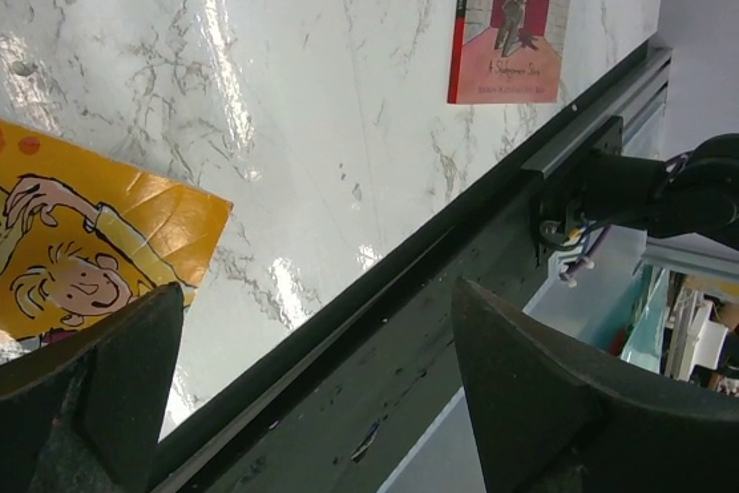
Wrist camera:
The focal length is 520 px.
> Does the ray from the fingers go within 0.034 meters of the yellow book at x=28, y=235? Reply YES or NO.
NO
